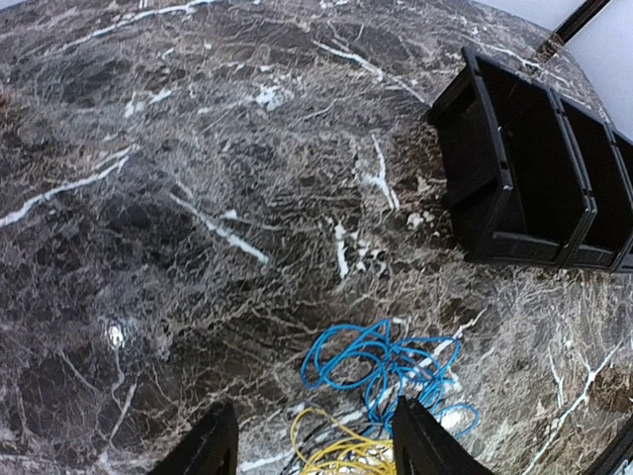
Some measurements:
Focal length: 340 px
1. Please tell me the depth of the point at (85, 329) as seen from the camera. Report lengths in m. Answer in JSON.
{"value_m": 0.185}
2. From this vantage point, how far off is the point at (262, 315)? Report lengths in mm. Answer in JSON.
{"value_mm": 217}
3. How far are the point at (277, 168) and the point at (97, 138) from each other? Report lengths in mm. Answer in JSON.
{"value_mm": 148}
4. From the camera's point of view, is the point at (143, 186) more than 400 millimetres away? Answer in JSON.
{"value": false}
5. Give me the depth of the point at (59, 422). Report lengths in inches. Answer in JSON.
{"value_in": 6.3}
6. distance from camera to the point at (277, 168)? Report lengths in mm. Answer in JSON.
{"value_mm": 251}
